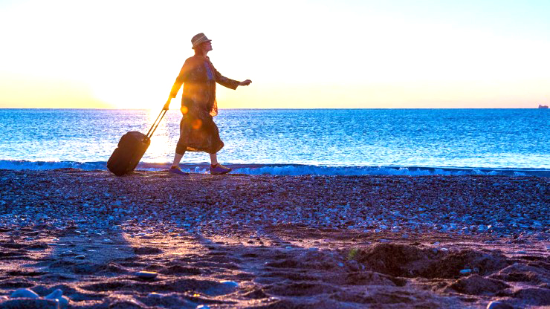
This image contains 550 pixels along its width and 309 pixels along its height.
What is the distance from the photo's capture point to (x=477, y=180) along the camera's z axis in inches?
376

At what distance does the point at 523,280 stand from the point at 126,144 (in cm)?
714

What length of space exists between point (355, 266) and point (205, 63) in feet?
21.4

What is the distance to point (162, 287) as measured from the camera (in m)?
3.23

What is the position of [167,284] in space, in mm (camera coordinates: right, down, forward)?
(-607, 737, 3277)

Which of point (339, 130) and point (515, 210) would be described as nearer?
point (515, 210)

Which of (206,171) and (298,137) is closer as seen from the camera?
(206,171)

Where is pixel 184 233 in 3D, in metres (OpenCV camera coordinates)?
(-0.88, 0.77, 5.67)

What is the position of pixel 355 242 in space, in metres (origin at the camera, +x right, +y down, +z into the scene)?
(0.70, 0.77, 5.06)

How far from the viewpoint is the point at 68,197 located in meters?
7.70

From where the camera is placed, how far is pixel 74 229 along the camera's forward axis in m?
5.79

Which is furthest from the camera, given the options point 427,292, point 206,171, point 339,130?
point 339,130

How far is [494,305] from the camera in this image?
2.92 m

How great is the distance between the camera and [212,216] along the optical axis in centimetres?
667

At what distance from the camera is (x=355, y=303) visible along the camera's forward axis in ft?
9.66

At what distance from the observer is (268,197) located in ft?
25.6

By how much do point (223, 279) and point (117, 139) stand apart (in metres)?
35.0

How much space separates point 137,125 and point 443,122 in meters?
40.4

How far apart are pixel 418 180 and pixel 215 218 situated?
170 inches

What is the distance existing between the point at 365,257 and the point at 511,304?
46.8 inches

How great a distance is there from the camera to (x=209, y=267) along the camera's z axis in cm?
378

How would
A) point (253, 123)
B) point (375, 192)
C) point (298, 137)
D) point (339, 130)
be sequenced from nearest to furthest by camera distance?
point (375, 192), point (298, 137), point (339, 130), point (253, 123)

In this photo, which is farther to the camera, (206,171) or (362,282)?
(206,171)
